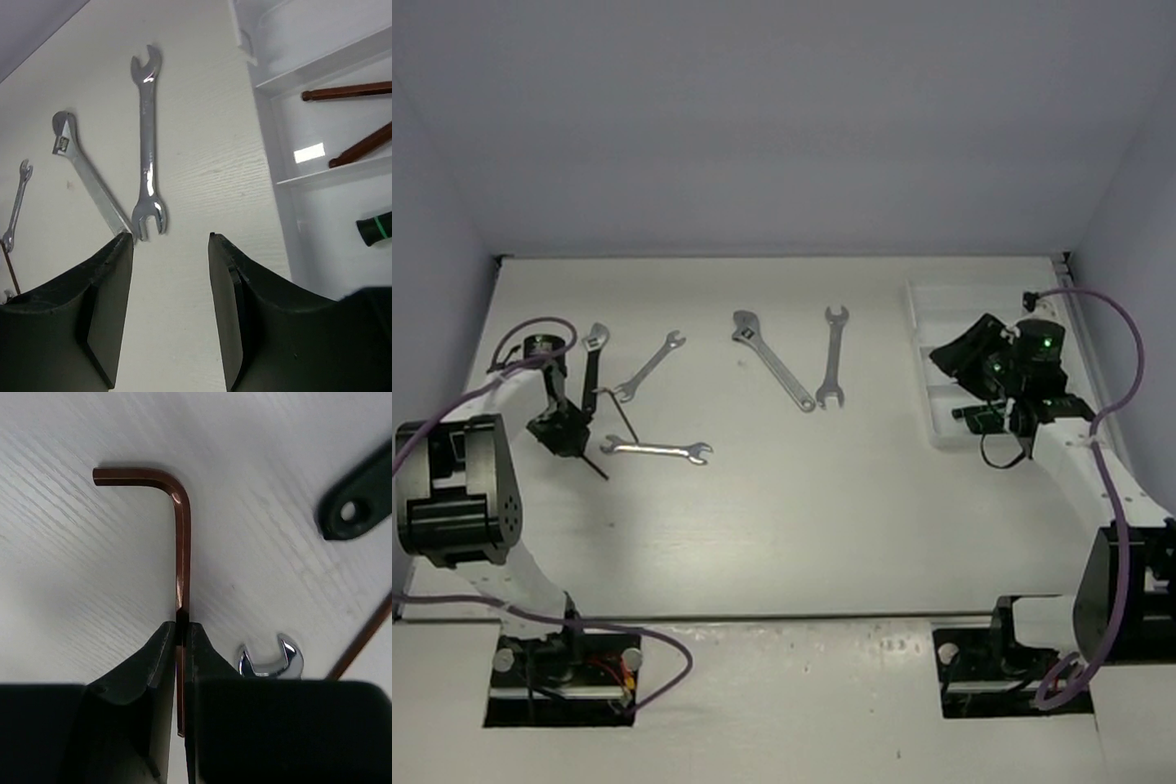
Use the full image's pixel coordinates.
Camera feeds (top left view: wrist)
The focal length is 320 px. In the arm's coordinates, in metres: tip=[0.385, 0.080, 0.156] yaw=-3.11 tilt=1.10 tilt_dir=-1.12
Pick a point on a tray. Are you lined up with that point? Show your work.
Tray: pixel (266, 139)
Spot straight below the gripper: (286, 232)
Offset right in the picture ≈ -0.002 m
Offset up in the picture ≈ 0.073 m
Picture right, in the arm's axes = (cos(yaw), sin(yaw)) = (cos(-3.11), sin(-3.11)) = (-1.000, -0.032)
Picture up, in the arm's axes = (-sin(yaw), cos(yaw)) = (0.032, -1.000)
Move = offset right · picture right + offset up · picture up = -0.002 · (-1.000, -0.032) + 0.073 · (0.032, -1.000) = (0.004, -0.073) m
New position = tip + move = (0.385, 0.080) + (0.004, -0.073) = (0.389, 0.007) m
Distance to move = √(0.004² + (-0.073)²) = 0.073 m
Lined up (within 0.02 m)? 0.073 ≥ 0.02, so no
